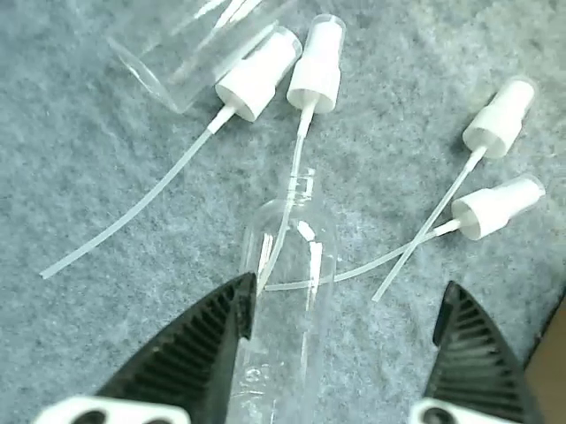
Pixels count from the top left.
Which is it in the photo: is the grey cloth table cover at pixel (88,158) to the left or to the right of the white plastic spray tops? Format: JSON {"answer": "left"}
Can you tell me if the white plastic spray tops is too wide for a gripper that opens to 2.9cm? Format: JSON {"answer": false}
